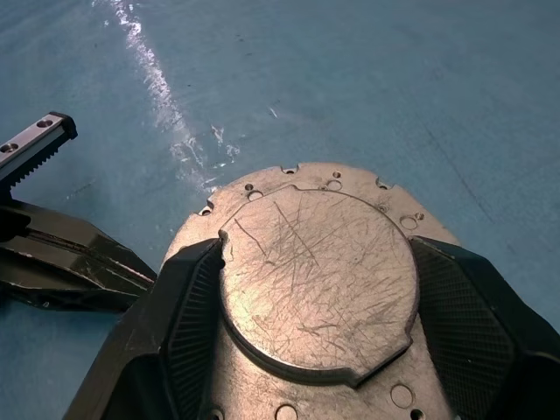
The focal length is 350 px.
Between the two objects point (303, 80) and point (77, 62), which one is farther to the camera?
point (77, 62)

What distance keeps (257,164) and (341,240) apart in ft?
0.304

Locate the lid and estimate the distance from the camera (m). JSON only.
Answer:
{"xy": [318, 279], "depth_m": 0.093}

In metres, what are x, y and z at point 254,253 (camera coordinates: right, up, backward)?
(-0.006, -0.013, -0.100)

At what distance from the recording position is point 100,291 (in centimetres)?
11.6

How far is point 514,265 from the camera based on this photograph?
0.458ft

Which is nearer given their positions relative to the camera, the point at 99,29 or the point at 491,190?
the point at 491,190

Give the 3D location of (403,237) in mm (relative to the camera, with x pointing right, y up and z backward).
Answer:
(37, -8, -100)

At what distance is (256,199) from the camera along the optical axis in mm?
119

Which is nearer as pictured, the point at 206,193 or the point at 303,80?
the point at 206,193

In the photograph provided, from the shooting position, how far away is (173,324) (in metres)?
0.067

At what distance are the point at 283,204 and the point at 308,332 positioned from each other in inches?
1.65

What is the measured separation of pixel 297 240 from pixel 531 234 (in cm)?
11.1

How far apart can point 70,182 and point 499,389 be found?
0.667 ft

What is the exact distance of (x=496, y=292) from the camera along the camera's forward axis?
7.0 cm

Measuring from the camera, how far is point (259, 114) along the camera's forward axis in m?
0.202

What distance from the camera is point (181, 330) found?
6.9 cm

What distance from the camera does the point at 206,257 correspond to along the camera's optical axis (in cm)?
9.1
